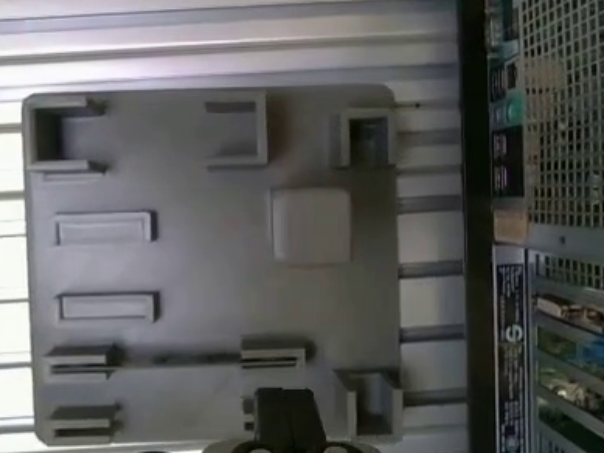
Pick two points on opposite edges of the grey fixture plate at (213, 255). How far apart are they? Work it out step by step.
Physical size ≈ 21.5 cm
Edge pixels: (30, 269), (396, 260)
Size in pixels = √((396 - 30)² + (269 - 260)²) = 366 px
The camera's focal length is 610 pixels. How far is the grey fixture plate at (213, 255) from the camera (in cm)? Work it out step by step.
Distance from the camera = focal length × physical size / size in pixels = 610 × 21.5 / 366 = 35.8 cm
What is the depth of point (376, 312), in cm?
36.2
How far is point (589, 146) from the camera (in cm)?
25.7
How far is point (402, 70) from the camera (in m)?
0.36
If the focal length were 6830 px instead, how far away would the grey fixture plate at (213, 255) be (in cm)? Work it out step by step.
Distance from the camera = focal length × physical size / size in pixels = 6830 × 21.5 / 366 = 401.2 cm
